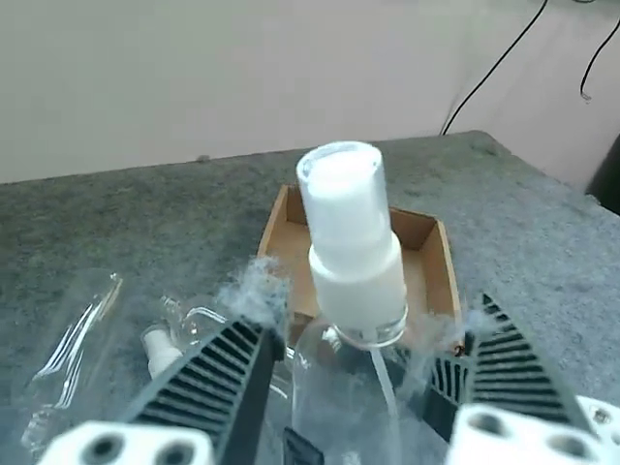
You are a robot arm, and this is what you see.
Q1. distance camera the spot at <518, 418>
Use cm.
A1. about 7.7 cm

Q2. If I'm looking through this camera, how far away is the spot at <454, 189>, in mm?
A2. about 554 mm

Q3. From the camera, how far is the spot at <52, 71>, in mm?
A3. about 373 mm

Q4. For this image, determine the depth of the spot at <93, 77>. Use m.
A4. about 0.393 m

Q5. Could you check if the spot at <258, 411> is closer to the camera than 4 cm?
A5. no

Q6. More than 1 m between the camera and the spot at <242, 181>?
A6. no

